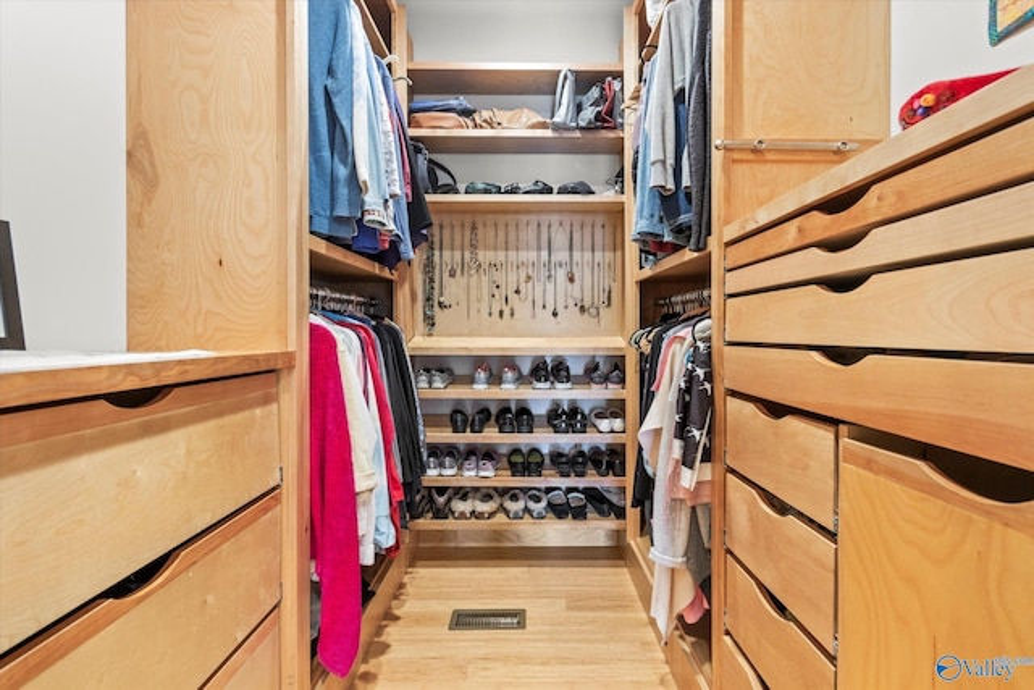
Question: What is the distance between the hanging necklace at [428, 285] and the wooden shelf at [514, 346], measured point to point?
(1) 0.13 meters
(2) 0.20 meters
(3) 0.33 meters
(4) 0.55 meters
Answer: (4)

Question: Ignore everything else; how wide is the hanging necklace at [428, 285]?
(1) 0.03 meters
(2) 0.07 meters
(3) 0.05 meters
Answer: (3)

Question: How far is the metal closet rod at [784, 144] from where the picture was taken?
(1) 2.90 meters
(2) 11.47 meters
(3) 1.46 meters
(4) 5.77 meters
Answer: (3)

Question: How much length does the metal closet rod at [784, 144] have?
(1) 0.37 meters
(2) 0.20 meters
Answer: (1)

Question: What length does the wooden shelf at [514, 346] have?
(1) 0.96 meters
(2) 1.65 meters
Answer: (1)

